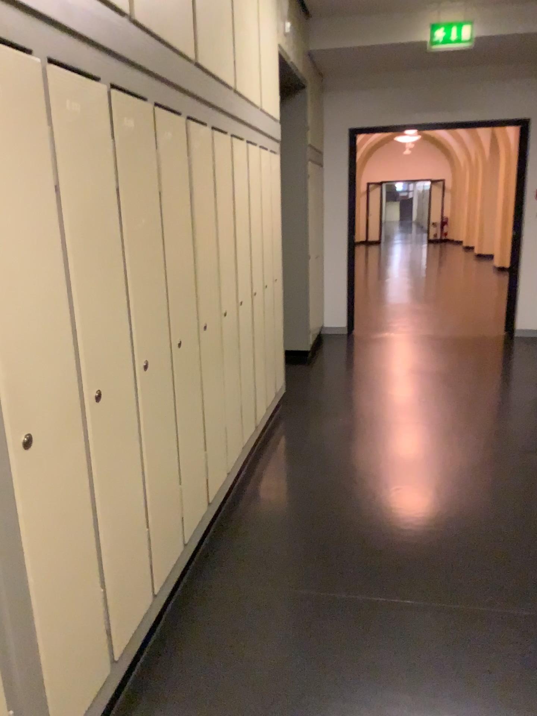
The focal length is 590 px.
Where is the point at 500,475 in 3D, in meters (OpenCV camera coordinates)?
(1.25, 0.67, 3.16)

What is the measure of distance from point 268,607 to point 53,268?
4.89 ft

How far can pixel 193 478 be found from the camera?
2340 mm

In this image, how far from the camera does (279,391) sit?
13.7 feet

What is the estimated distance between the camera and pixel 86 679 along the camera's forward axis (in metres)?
1.52

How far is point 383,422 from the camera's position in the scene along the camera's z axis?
3947mm

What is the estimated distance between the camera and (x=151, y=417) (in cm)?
188

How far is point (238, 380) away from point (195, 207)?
1027 millimetres

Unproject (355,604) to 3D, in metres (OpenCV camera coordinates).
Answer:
(0.32, 0.93, 2.17)

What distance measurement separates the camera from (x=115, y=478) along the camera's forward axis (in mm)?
1653

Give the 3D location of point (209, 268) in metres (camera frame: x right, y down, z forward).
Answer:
(-0.24, -0.34, 2.45)

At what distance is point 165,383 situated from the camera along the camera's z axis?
6.50 feet

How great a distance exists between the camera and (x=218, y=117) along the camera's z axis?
255 cm

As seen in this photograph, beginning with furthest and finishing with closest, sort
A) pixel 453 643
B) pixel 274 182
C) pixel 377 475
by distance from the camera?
pixel 274 182 → pixel 377 475 → pixel 453 643

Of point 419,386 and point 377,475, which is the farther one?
point 419,386

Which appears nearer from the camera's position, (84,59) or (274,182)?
(84,59)

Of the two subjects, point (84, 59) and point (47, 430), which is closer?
point (47, 430)

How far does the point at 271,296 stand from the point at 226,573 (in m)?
1.85

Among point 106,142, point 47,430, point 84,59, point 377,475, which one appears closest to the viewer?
point 47,430

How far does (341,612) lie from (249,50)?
272cm

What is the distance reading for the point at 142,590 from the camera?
1881 mm

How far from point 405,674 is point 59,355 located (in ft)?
4.70

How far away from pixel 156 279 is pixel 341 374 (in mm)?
3215
